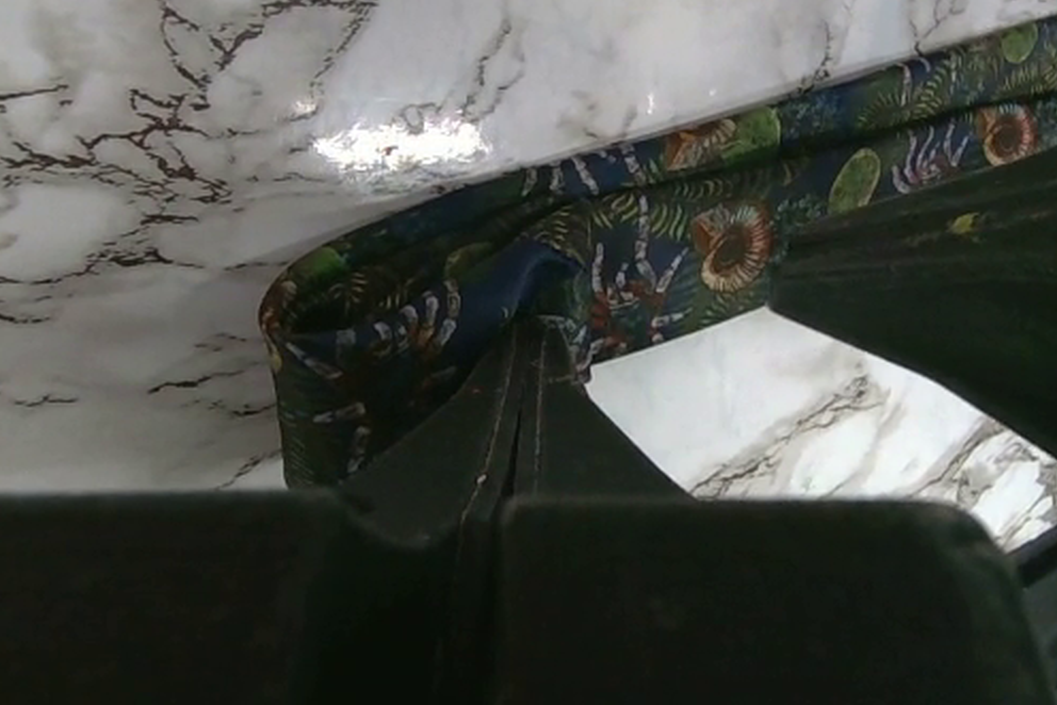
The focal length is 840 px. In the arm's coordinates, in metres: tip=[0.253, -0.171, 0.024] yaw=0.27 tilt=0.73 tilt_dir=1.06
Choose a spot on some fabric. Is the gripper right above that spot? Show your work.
Fabric: at (638, 243)
Going straight down, the gripper lands at: (497, 319)
Offset right in the image ≈ 0.026 m
Offset up in the image ≈ 0.014 m
Image right, in the arm's axes = (cos(yaw), sin(yaw)) = (cos(0.27), sin(0.27)) = (0.964, 0.267)
Image up, in the arm's axes = (-sin(yaw), cos(yaw)) = (-0.267, 0.964)
Move = offset right * image right + offset up * image up = 0.026 * (0.964, 0.267) + 0.014 * (-0.267, 0.964) = (0.021, 0.020) m
Target = tip + move = (0.253, -0.171) + (0.021, 0.020) = (0.274, -0.151) m
Distance to move = sqrt(0.021^2 + 0.020^2) = 0.029 m
Lined up (within 0.02 m)? 0.029 >= 0.02, so no
